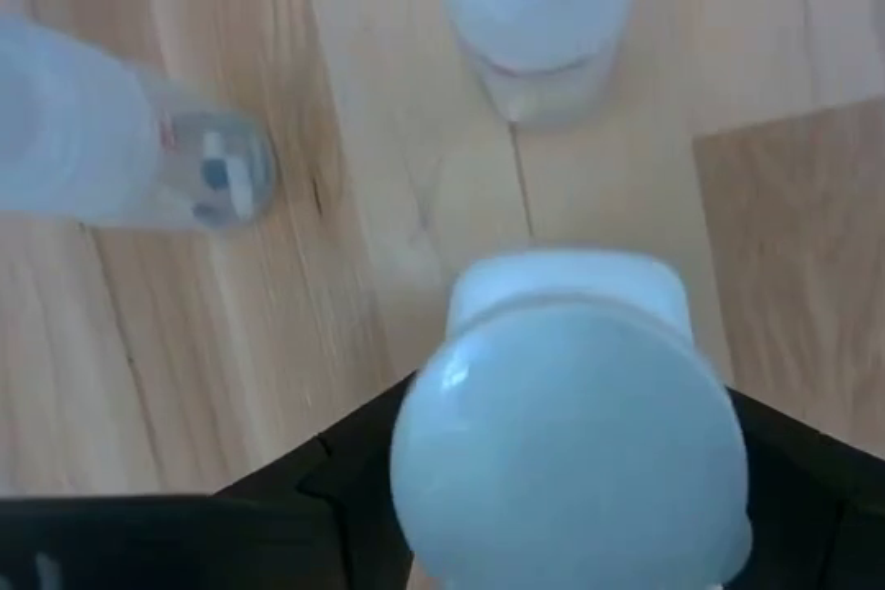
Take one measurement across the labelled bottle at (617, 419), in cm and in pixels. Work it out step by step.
Physical size ~ 4.3 cm
Edges: (397, 419), (738, 419)
Size in pixels = 738 - 397 = 341 px
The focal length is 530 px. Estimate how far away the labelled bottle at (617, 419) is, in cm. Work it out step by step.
Distance = focal length * physical size / size in pixels = 530 * 4.3 / 341 = 6.7 cm
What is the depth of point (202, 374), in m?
0.150
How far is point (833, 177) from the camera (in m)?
0.127
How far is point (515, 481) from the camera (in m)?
0.065
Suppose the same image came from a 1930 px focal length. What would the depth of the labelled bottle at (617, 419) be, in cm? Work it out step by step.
Distance = focal length * physical size / size in pixels = 1930 * 4.3 / 341 = 24.3 cm
